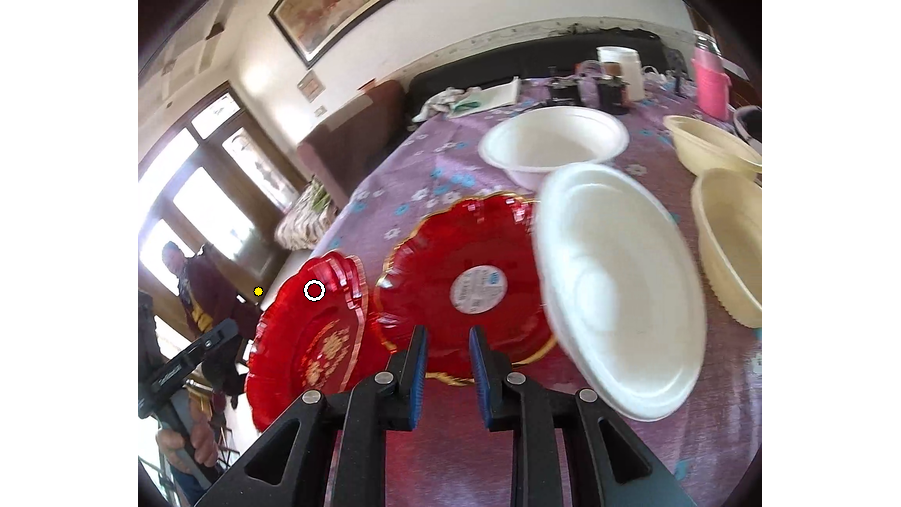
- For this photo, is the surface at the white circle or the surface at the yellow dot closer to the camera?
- I'd say the surface at the white circle.
